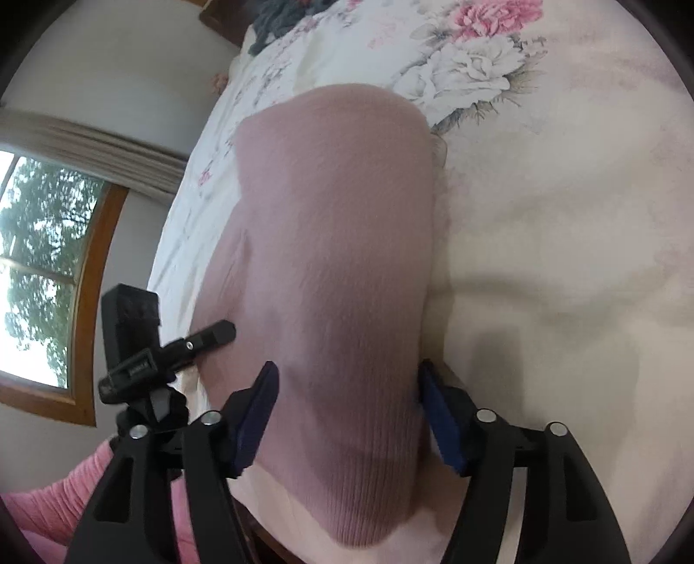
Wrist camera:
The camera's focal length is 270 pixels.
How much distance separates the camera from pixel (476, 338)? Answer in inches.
4.2 inches
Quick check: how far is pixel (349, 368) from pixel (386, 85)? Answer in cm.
24.9 centimeters
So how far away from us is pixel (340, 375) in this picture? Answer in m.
0.110 meters
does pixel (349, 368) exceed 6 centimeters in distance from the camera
yes
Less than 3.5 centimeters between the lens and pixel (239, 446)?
no
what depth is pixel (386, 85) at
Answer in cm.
19.5 centimeters
